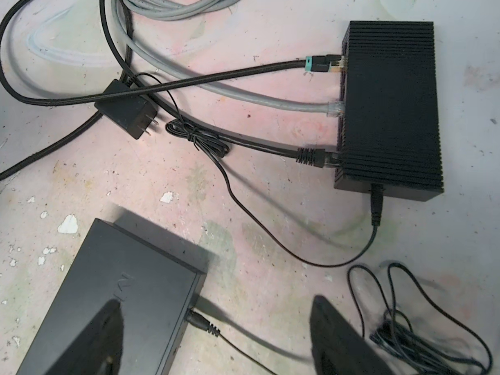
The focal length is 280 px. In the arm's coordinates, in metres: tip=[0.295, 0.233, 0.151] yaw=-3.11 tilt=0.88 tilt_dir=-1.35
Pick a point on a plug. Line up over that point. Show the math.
Plug: at (132, 112)
Spot straight below the gripper: (247, 290)
Error right in the picture ≈ -0.098 m
Error up in the picture ≈ 0.143 m
Picture right, in the arm's axes = (cos(yaw), sin(yaw)) = (cos(-3.11), sin(-3.11)) = (-1.000, -0.032)
Picture up, in the arm's axes = (-sin(yaw), cos(yaw)) = (0.032, -1.000)
Move = error right × picture right + error up × picture up = -0.098 × (-1.000, -0.032) + 0.143 × (0.032, -1.000) = (0.103, -0.140) m
Target = tip + move = (0.295, 0.233) + (0.103, -0.140) = (0.398, 0.093) m
Length of the move = √(0.103² + (-0.140)²) = 0.174 m
Lined up before moving (within 0.02 m)? 0.174 ≥ 0.02, so no
